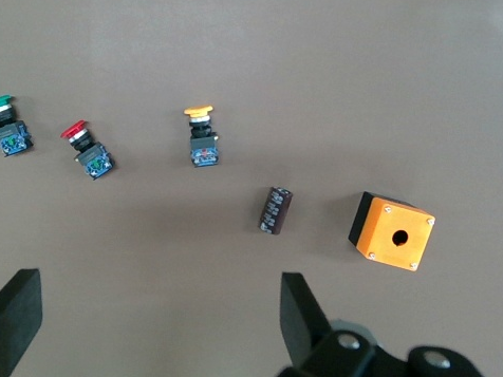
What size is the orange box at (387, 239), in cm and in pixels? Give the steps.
True size ≈ 8.3 cm
Opposite edges: (380, 261), (401, 202)
Size in pixels = √((401 - 380)² + (261 - 202)²) = 63 px
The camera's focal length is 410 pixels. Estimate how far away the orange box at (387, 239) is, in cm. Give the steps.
Distance from the camera = focal length · true size / size in pixels = 410 · 8.3 / 63 = 54.0 cm
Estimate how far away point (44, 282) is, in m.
0.605
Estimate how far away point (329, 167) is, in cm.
58.3
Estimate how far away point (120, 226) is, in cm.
59.4
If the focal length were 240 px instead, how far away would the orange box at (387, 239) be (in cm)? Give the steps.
Distance from the camera = focal length · true size / size in pixels = 240 · 8.3 / 63 = 31.6 cm
